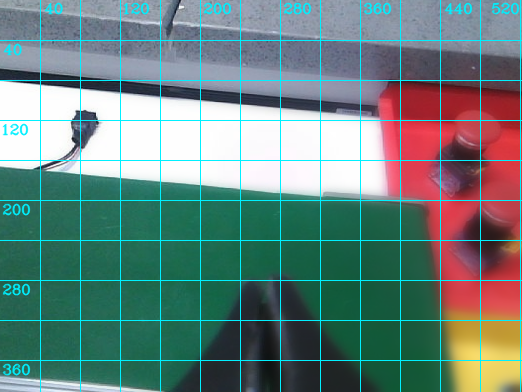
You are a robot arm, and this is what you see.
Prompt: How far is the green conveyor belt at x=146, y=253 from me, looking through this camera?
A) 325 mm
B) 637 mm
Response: A)

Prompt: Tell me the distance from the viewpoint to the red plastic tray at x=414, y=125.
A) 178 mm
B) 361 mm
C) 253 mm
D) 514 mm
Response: D)

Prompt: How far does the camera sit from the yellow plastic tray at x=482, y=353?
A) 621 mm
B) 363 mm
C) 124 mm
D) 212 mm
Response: B)

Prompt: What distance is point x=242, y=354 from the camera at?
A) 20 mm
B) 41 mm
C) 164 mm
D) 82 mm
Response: D)

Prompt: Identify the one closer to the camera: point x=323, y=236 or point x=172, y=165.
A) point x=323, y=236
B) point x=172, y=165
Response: A)

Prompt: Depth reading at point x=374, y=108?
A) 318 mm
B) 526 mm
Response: B)

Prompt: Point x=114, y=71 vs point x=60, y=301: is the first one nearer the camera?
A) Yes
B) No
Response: B)

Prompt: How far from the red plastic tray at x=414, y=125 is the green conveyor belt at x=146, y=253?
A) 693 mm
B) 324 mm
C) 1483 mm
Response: B)

